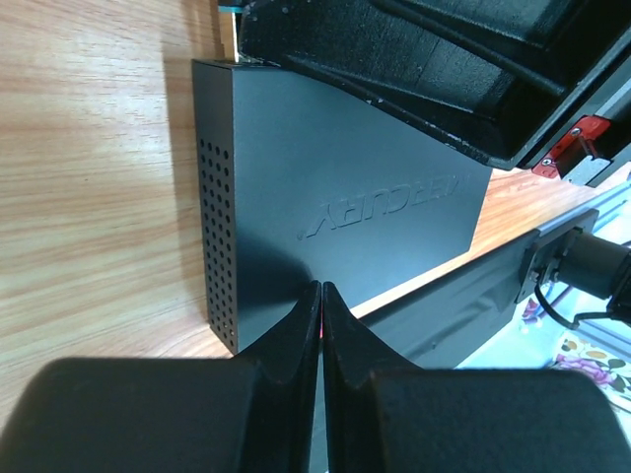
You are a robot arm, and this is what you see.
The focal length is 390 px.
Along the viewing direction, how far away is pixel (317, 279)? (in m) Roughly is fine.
It's roughly 0.15 metres from the lens.
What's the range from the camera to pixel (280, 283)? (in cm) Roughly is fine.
Maybe 14 centimetres.
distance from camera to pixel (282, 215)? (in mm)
It's roughly 125 millimetres from the lens.
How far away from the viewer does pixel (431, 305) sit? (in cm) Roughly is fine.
Roughly 28 centimetres.
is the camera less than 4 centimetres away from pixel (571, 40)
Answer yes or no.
No.
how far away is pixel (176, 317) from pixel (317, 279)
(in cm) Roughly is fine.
~6 centimetres
